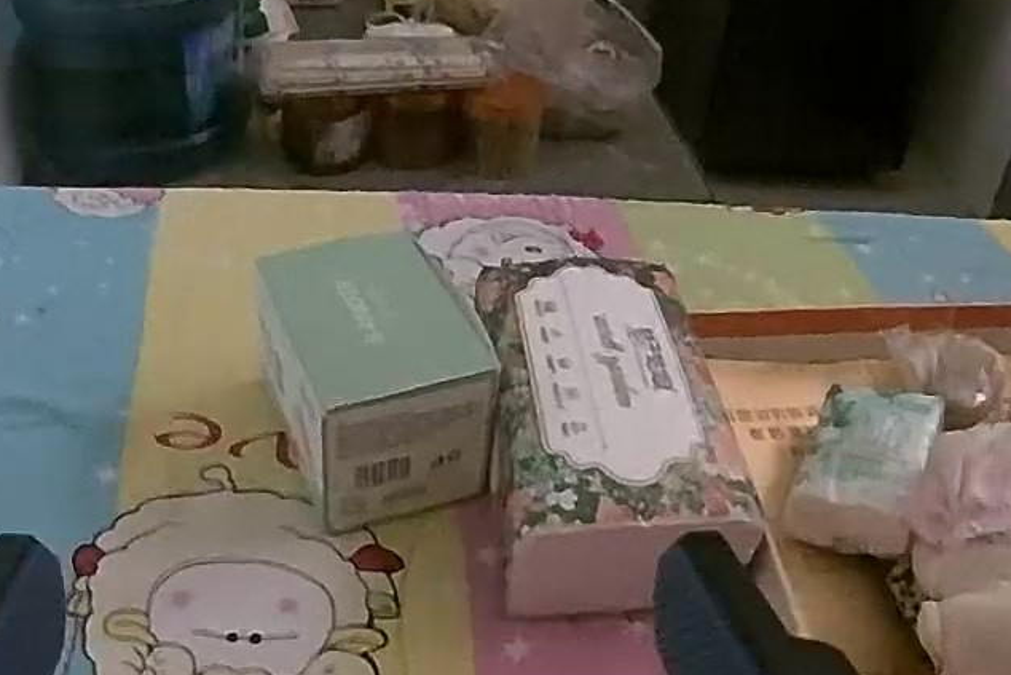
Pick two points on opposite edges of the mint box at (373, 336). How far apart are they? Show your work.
Physical span ≈ 10.7 cm
Edge pixels: (350, 239), (415, 509)
Apparent span = √((415 - 350)² + (509 - 239)²) = 278 px
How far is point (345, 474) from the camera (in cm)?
33.4
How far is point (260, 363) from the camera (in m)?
0.424
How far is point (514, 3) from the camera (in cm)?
114.9
